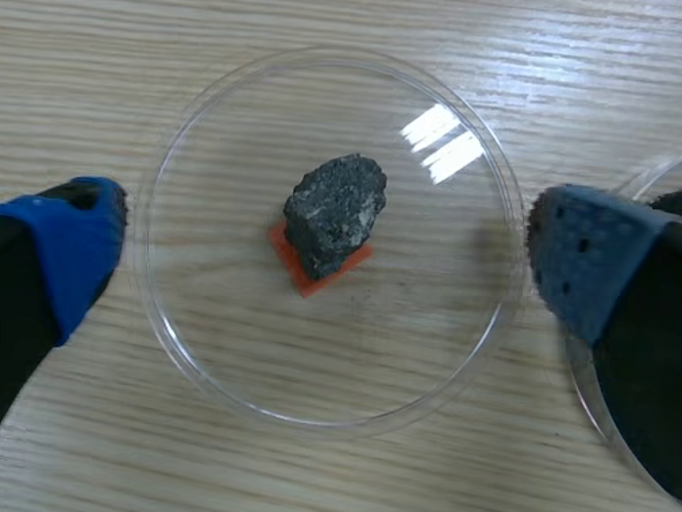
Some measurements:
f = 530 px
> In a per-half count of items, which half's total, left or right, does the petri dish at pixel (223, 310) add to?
Left.
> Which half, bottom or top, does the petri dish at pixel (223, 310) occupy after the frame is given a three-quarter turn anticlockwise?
Top.
